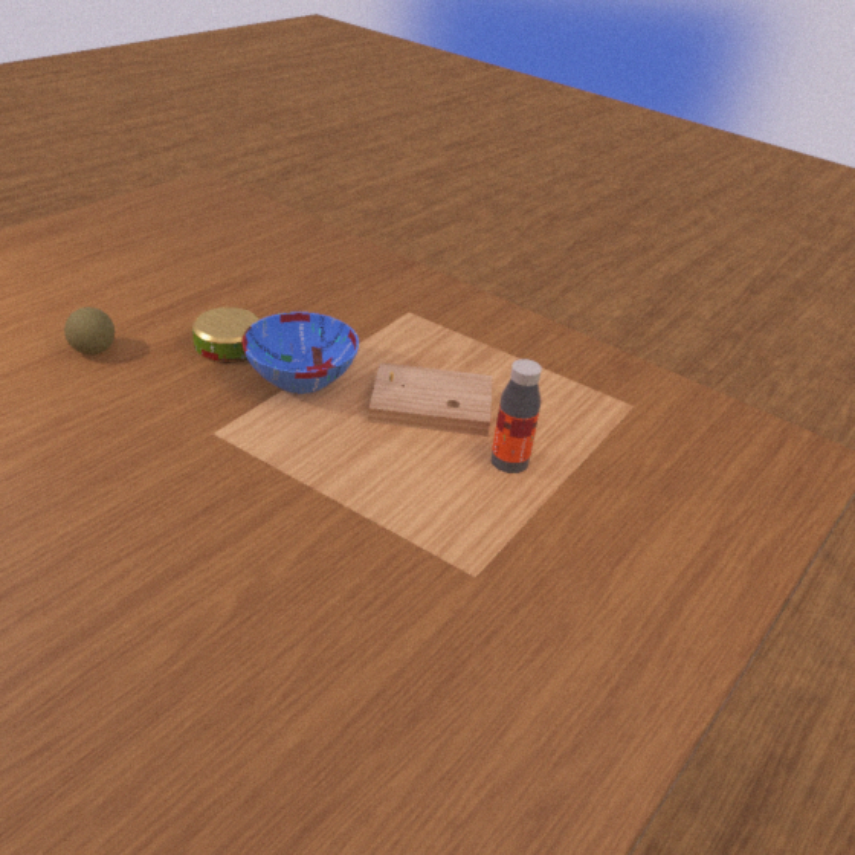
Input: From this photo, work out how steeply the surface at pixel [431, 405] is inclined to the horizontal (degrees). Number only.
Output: 0
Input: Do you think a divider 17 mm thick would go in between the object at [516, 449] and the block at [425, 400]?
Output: Yep.
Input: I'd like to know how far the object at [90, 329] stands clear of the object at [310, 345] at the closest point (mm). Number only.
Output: 162
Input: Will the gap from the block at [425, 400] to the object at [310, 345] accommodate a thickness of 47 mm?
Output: Nope.
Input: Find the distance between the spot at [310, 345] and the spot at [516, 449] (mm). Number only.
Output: 314
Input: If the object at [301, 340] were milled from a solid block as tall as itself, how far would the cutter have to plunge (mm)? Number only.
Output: 49
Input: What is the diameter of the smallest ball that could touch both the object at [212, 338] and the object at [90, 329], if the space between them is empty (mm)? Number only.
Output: 91
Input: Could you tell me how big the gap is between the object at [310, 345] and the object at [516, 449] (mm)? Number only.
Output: 190
